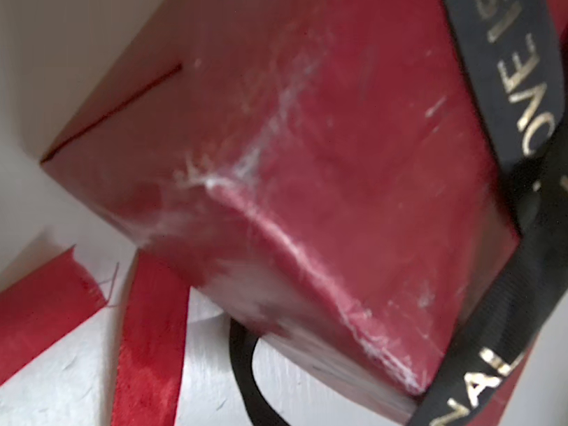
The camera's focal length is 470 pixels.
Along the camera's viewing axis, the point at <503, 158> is 11 cm out.
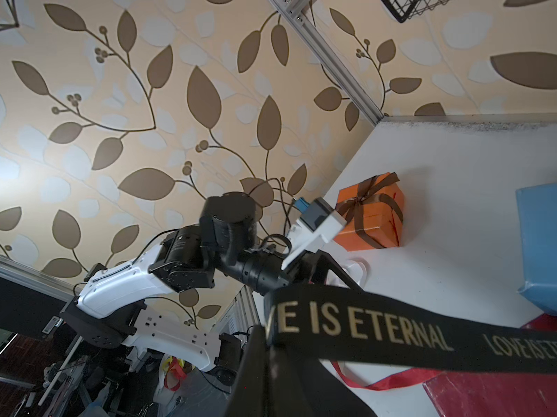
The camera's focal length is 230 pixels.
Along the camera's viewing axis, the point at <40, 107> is 59 cm out.
